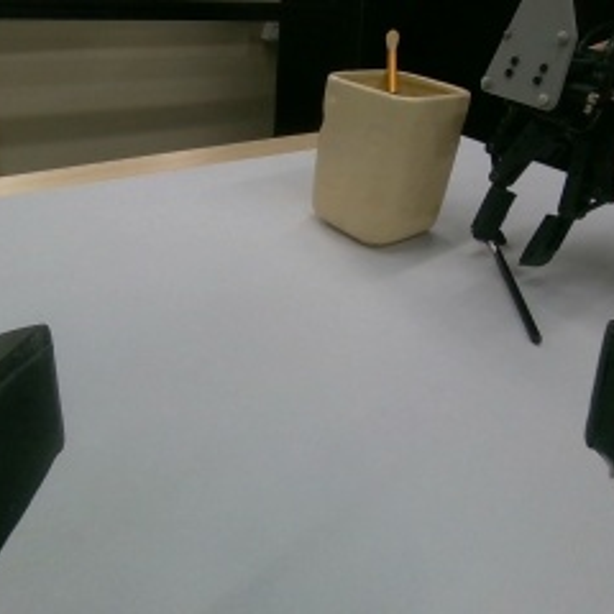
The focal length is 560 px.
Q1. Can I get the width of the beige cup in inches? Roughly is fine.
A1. 4 inches

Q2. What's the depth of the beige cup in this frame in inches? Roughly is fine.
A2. 15 inches

